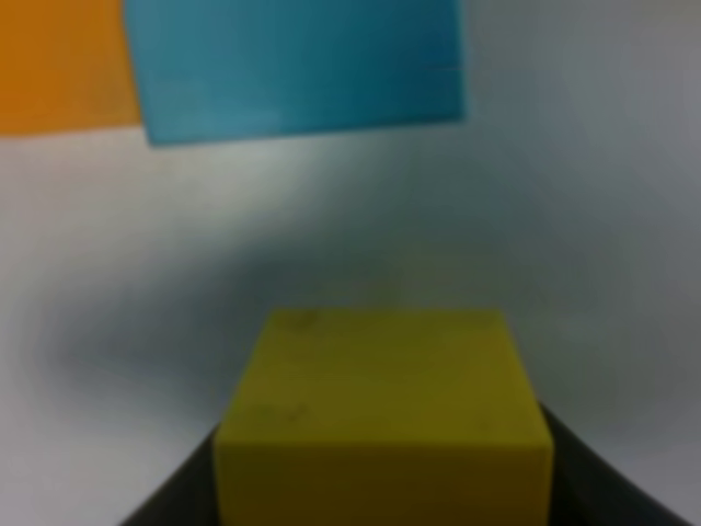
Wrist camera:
Operator: Tell me if the surface at [193, 399] is beyond 49 mm from the camera. True or false?
Robot: True.
Operator: Tell me the distance between the camera and the surface at [470, 204].
Robot: Roughly 107 mm from the viewpoint.
Operator: Tell me if the surface at [65, 305] is nearer to the camera than 200 mm. True or false?
Robot: True.
Operator: what is distance of the surface at [642, 173] to the camera
Robot: I'd say 104 mm.
Operator: Please tell me the depth of the surface at [688, 48] as seen from the camera.
Robot: The depth is 99 mm.
Operator: What's the depth of the surface at [41, 467] in this frame?
Robot: Around 123 mm.
Operator: So how far is the surface at [193, 399] from the surface at [470, 204]?
Robot: My estimate is 59 mm.
Operator: Camera distance of the surface at [648, 247]?
Robot: I'd say 107 mm.
